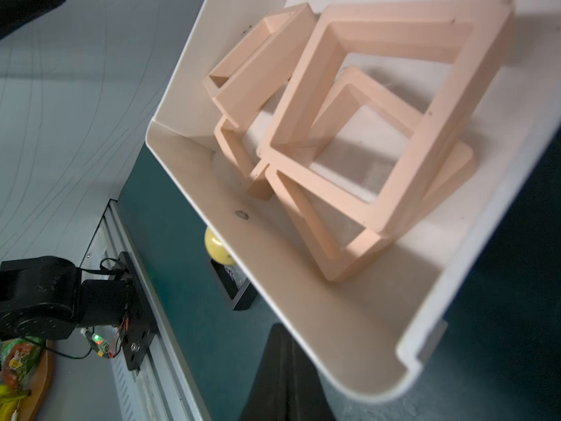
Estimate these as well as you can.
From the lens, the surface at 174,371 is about 28cm away.
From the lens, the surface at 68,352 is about 51cm away.
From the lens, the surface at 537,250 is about 13cm away.
